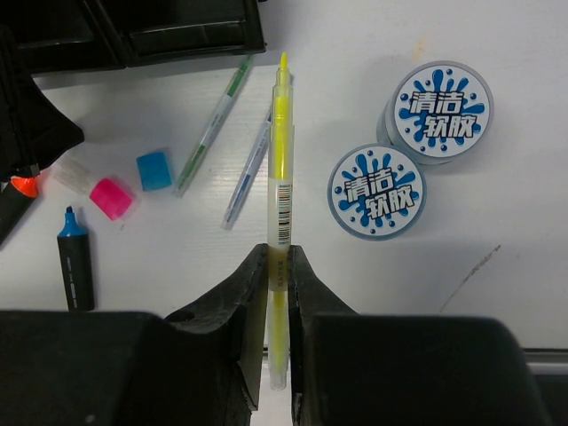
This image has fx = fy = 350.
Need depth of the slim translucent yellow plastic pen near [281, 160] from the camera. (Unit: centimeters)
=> 13.1 cm
